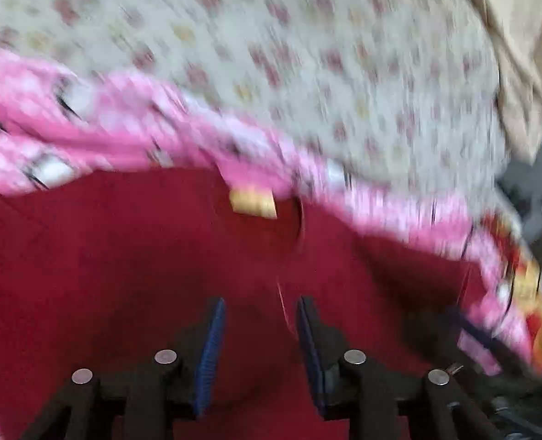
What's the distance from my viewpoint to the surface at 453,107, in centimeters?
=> Approximately 48.3 cm.
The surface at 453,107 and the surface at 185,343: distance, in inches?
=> I'd say 25.6 in.
